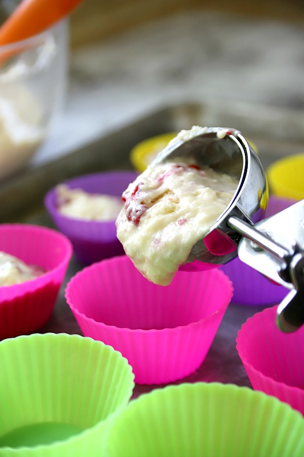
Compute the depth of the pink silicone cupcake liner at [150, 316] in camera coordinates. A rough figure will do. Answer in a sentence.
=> The pink silicone cupcake liner at [150, 316] appears at a camera distance of 44 cm.
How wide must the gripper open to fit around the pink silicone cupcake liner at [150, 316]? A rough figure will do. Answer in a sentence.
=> The real-world width of the pink silicone cupcake liner at [150, 316] is close to 7 cm.
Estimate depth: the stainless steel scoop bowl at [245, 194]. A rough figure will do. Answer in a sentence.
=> From the viewpoint of this photo, the stainless steel scoop bowl at [245, 194] is 36 cm away.
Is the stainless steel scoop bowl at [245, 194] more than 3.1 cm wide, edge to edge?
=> yep
